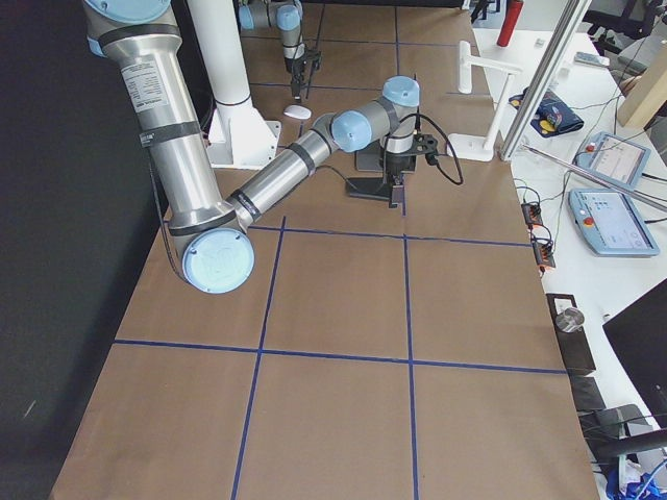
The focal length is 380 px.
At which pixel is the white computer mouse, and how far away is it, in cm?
(295, 110), 158.0 cm
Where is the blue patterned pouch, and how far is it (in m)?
(553, 115), 1.722 m
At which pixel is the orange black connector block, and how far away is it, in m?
(541, 236), 1.362 m
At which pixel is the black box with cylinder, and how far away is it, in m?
(568, 319), 1.085 m
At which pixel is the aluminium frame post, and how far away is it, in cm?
(507, 152), 141.2 cm
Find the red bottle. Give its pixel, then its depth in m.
(512, 16), 2.004 m
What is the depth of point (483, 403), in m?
0.949
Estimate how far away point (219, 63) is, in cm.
115.2
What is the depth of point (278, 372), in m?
0.992
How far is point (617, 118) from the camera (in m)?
1.723
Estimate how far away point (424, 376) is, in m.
0.985
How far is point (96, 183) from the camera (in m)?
1.032
